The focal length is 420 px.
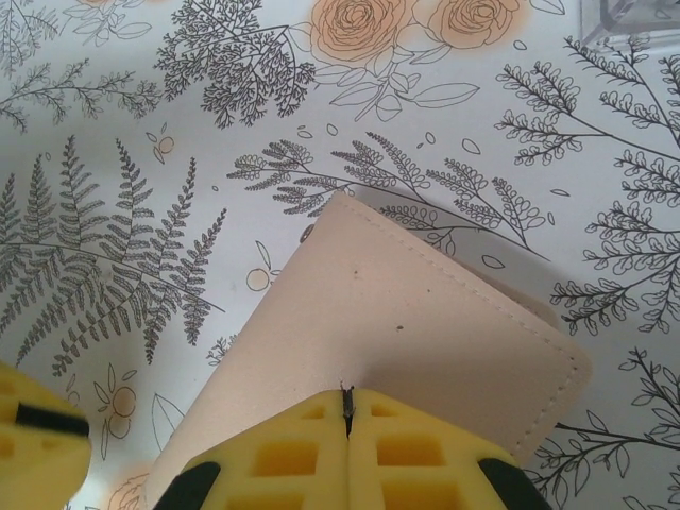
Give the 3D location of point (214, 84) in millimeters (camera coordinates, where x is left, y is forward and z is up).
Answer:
(52, 167, 69)

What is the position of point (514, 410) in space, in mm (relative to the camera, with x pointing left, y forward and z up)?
(-36, 86, -33)

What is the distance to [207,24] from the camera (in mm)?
176

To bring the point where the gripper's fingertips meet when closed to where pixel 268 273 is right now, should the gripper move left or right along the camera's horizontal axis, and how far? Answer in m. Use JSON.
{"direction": "left", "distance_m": 0.027}

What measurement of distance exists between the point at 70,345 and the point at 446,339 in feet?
0.489

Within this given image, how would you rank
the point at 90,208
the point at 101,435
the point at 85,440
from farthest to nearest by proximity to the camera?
the point at 90,208
the point at 101,435
the point at 85,440

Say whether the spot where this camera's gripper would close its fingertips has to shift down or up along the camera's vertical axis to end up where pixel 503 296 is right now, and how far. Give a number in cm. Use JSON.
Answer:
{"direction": "up", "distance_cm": 2.6}

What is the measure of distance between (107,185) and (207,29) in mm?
79

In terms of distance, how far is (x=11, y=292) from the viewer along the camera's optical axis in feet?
0.586

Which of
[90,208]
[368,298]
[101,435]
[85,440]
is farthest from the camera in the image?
[90,208]

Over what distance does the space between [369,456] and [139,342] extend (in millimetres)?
118

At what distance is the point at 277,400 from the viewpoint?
105mm

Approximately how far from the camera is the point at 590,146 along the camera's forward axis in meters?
0.118

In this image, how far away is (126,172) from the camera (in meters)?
0.172

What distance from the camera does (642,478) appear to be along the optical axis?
9.8 centimetres

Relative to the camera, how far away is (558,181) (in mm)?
118

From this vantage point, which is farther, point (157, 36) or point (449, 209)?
point (157, 36)

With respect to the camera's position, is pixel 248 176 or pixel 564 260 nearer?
pixel 564 260

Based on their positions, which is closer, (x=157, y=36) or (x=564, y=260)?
(x=564, y=260)

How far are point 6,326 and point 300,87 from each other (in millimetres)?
159

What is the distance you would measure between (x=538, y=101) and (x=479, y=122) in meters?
0.018

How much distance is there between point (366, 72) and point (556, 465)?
13.3cm

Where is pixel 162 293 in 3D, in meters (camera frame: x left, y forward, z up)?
(0.067, 0.153, -0.014)

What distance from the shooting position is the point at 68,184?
0.182 m

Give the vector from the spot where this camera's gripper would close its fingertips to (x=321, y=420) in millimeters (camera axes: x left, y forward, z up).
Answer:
(5, -17, 5)

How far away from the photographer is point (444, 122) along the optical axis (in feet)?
0.436

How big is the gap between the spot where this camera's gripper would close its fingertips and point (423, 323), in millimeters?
26
